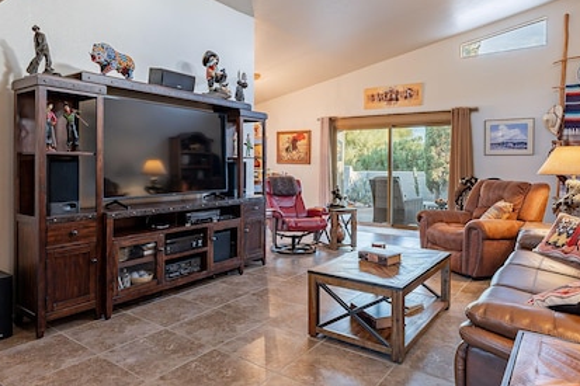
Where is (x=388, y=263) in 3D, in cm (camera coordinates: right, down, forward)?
(68, 48, 289)

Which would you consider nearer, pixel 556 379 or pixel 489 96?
pixel 556 379

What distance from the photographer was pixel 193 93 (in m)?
3.73

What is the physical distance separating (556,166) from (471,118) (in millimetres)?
2975

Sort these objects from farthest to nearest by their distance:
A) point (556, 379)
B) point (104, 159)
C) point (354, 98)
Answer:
point (354, 98)
point (104, 159)
point (556, 379)

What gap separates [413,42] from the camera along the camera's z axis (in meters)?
6.47

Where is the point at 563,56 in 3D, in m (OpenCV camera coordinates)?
(3.87, -1.95, 5.82)

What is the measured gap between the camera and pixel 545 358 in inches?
49.5

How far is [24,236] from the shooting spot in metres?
2.79

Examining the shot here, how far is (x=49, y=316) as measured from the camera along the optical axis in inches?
108

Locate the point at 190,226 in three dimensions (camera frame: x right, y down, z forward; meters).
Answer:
(-0.92, 0.30, 3.63)

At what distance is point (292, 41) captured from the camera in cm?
551

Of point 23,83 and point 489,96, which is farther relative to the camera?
point 489,96

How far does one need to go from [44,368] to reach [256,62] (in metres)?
4.95

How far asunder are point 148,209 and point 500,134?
5.42m

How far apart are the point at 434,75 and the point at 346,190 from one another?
8.57 ft

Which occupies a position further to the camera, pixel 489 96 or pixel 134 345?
pixel 489 96

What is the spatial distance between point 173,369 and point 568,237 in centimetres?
300

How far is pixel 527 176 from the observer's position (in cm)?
617

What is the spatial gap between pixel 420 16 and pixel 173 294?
15.1 ft

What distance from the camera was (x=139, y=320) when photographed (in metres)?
3.01

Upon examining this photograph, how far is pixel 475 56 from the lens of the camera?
6.43 meters

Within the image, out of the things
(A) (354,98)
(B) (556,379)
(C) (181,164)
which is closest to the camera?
(B) (556,379)
